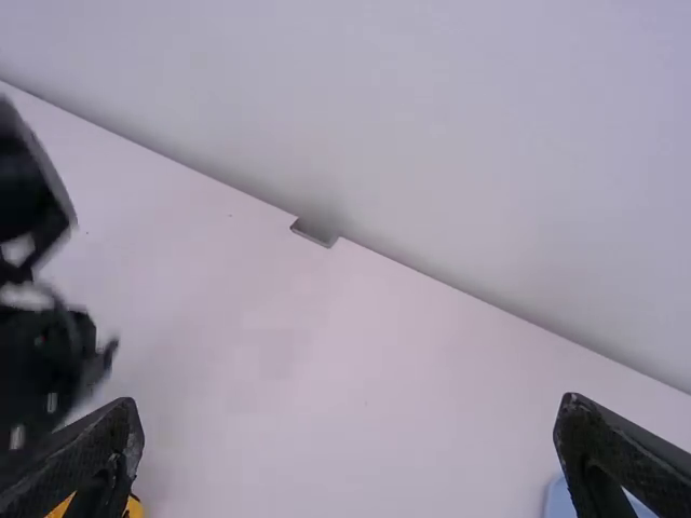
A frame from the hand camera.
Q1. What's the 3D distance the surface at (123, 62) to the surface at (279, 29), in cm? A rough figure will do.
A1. 28 cm

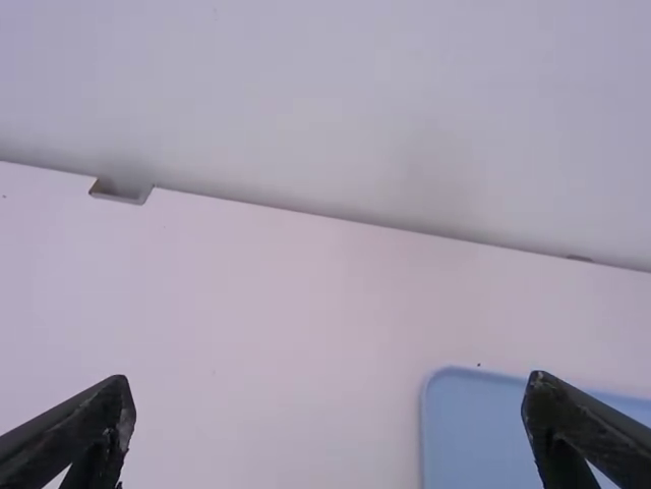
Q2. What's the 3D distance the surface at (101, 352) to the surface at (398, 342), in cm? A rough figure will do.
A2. 27 cm

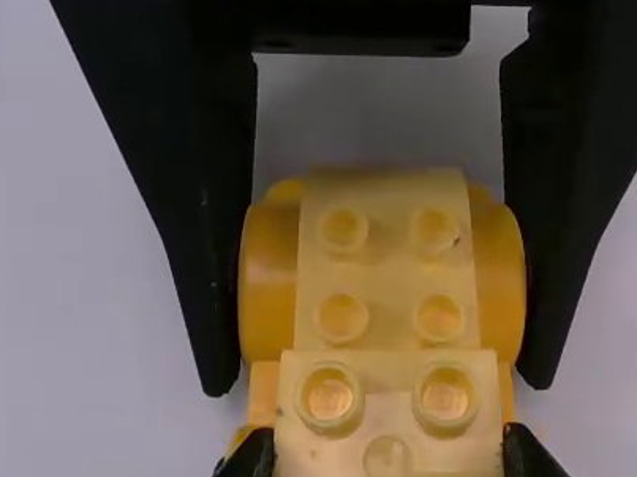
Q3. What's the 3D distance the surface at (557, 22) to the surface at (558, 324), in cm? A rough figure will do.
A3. 5 cm

